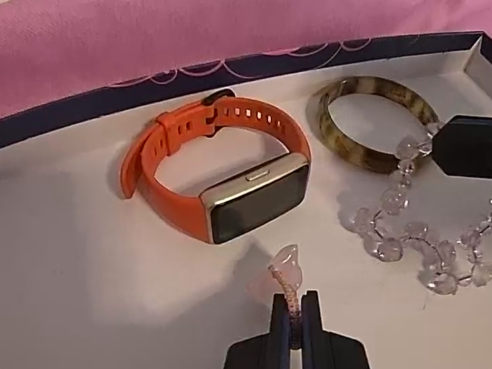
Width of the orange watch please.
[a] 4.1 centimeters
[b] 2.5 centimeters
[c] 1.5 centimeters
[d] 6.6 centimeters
d
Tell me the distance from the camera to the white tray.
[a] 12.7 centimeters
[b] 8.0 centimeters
a
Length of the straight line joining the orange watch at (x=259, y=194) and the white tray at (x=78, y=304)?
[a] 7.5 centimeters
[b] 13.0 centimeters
a
